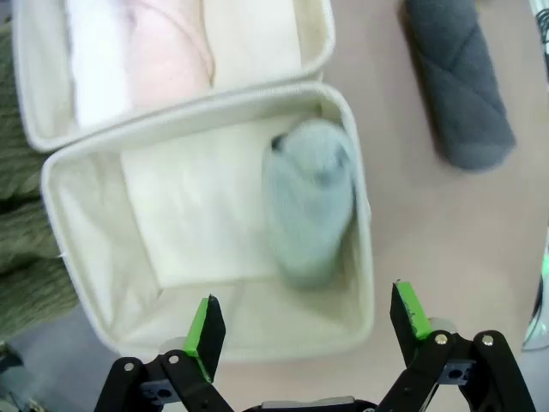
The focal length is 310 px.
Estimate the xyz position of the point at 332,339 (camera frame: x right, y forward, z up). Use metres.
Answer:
(0.052, 0.252, -0.113)

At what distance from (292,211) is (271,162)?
3.9cm

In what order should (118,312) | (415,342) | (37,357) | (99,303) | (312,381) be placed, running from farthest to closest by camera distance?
(37,357) → (312,381) → (118,312) → (99,303) → (415,342)

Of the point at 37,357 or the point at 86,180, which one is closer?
the point at 86,180

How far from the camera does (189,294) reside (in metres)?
0.370

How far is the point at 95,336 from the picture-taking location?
166.5 cm

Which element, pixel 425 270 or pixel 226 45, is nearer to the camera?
pixel 226 45

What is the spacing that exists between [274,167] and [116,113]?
180 millimetres

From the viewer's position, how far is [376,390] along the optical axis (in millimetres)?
432

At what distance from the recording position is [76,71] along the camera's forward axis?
10.47 inches

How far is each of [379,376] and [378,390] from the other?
38 mm

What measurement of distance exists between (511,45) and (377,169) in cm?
25.6

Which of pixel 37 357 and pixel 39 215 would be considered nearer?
pixel 39 215

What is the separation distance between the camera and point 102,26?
0.249 metres

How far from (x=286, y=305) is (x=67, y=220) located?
9.64 inches

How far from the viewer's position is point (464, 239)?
350 mm

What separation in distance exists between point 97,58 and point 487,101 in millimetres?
387

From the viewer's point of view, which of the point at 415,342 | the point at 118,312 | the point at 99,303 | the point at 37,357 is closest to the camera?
the point at 415,342

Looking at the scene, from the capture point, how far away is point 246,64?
1.033 ft

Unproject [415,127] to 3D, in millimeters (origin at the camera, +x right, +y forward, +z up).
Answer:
(162, 320, 93)

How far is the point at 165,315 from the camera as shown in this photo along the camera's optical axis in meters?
0.333

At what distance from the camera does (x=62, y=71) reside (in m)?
0.259

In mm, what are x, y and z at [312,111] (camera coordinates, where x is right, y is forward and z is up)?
(41, 306, 101)
